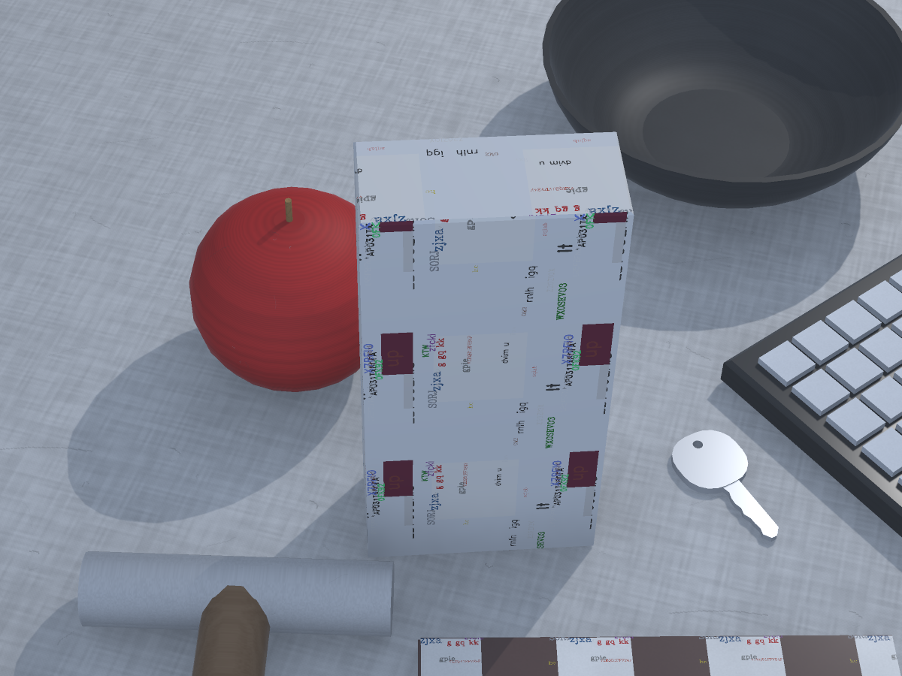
1. I want to know how far the hammer @ <235, 601> is from the camera. (Unit: inches)
25.2 inches
2. What's the range from the camera to the box @ <488, 337> (inches)?
23.6 inches
3. Which is farther out, the bowl @ <730, 91> or the key @ <720, 475>?
the bowl
4. Find the distance between the hammer @ <235, 601> and the bowl @ <730, 91>. (Unit: inches)
14.6 inches
5. I'm wondering how far the point at <879, 70> is from the point at <702, 445>. (Unit: inches)
8.6 inches
6. Report the depth value at the point at <306, 48>. (Unit: inches)
35.0 inches
